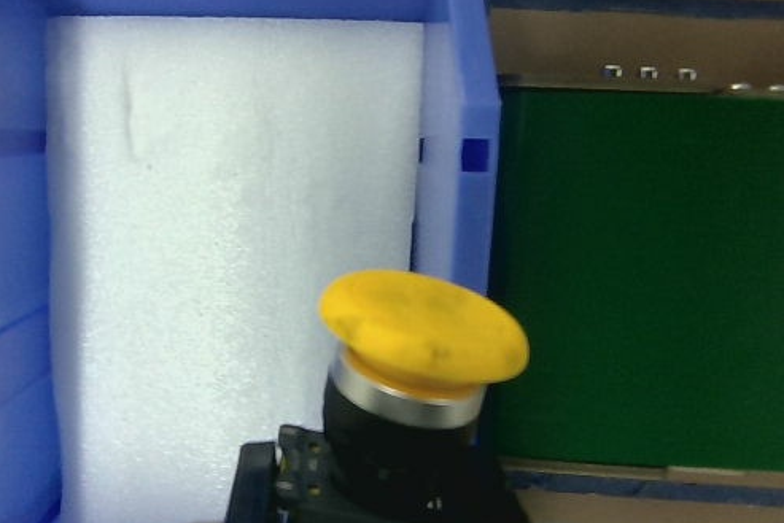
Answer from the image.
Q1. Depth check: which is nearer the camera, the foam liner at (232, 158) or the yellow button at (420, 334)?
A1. the yellow button

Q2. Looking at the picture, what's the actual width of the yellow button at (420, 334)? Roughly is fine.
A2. 39 mm

